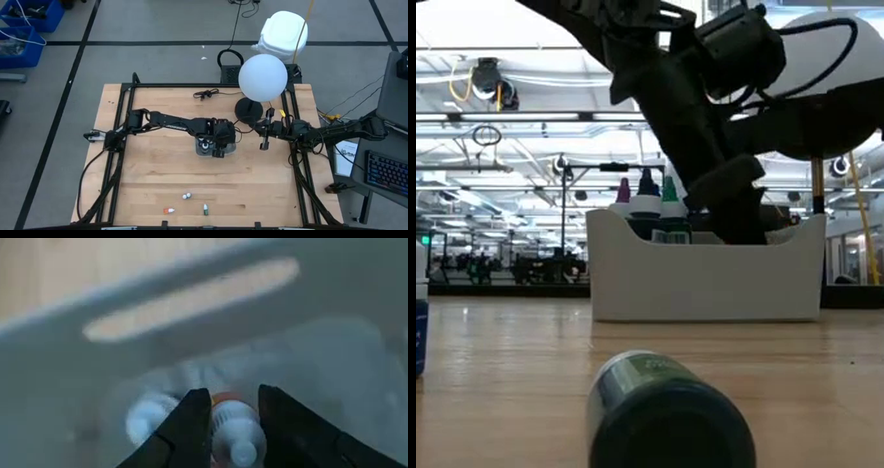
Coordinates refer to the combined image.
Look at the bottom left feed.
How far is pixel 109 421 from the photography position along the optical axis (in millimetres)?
154

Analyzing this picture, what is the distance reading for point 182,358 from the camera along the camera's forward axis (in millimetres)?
152

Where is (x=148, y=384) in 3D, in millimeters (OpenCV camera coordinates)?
(-23, 13, 153)

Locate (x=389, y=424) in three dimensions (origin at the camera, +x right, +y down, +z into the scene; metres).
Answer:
(0.066, 0.025, 0.135)

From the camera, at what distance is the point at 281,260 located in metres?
0.150

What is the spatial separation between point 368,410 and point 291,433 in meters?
0.074

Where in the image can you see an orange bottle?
(233, 442)

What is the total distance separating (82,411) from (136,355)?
33 millimetres

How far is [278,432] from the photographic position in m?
0.082

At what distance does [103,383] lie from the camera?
0.156 meters

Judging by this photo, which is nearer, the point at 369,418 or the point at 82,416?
the point at 369,418

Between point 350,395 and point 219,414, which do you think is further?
point 350,395

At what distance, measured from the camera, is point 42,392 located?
0.529 ft

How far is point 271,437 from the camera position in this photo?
0.089m

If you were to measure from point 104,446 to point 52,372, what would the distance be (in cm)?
4.0

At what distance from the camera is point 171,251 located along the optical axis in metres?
0.159

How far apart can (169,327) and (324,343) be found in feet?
0.202
